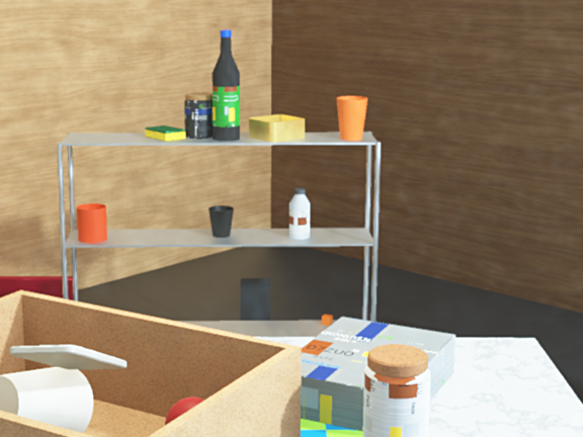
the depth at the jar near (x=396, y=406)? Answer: 109.7 cm
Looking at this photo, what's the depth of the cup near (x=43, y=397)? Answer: 110.0 cm
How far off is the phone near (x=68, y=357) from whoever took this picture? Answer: 105.2 cm
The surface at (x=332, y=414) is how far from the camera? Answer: 122.9 cm
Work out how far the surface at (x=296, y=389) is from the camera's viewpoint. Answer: 114.4 cm
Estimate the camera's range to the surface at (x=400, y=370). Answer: 109.0 cm
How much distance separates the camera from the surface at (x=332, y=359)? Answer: 128.7 cm
